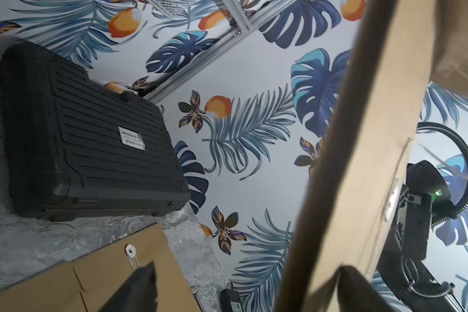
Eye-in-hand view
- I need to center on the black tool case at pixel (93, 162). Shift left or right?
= left
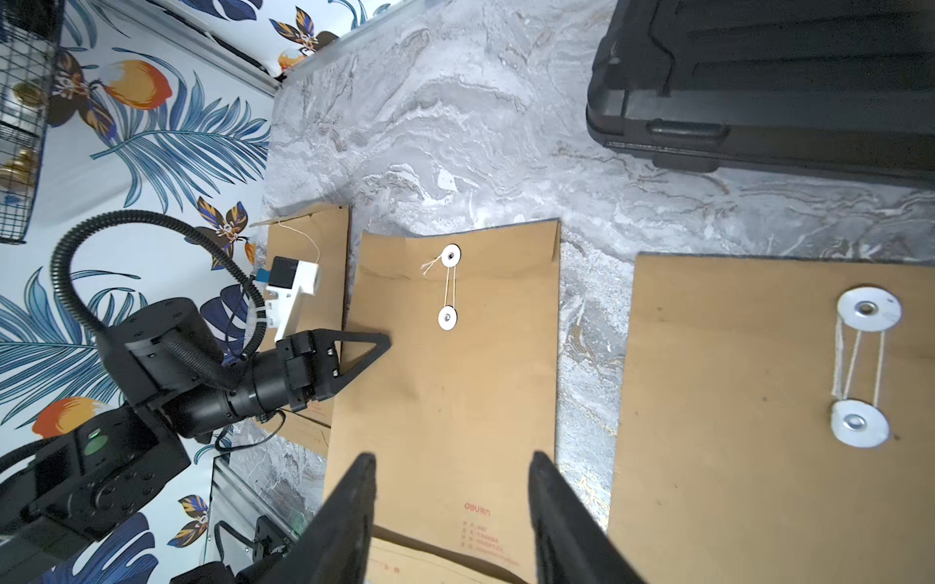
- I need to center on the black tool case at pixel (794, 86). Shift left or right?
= right
